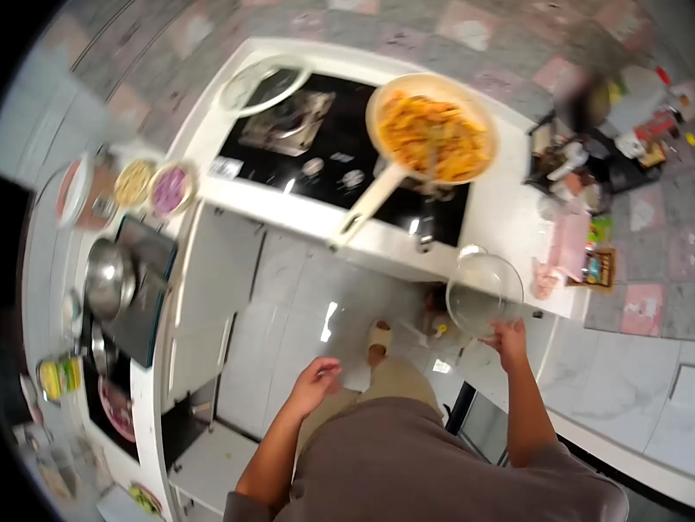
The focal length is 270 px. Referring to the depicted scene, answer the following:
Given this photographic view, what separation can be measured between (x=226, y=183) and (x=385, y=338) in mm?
1023

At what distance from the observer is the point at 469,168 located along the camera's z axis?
21.58 inches

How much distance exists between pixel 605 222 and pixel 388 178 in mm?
794

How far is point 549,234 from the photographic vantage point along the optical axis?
0.64 m

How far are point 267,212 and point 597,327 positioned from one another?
101.1 centimetres

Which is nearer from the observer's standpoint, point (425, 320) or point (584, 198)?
point (584, 198)

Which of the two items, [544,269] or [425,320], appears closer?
[544,269]

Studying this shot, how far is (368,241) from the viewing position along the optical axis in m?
0.64

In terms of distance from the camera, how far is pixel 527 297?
2.100 feet

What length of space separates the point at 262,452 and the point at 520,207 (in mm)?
873

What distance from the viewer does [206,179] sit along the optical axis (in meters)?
0.68

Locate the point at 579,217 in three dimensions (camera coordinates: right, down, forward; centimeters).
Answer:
(71.8, -14.0, 59.6)

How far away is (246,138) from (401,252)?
0.51m

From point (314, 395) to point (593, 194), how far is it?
100.4 centimetres

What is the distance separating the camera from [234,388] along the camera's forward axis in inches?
53.26

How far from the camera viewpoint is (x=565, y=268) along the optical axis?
60.9cm

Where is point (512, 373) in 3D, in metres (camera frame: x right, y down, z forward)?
(0.318, 0.224, 0.420)

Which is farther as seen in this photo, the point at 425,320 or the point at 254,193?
the point at 425,320

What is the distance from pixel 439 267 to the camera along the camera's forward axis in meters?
0.62

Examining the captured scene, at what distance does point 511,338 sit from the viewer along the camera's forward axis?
449 millimetres

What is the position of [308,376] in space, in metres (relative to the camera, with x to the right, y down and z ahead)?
(-0.080, 0.220, 0.478)
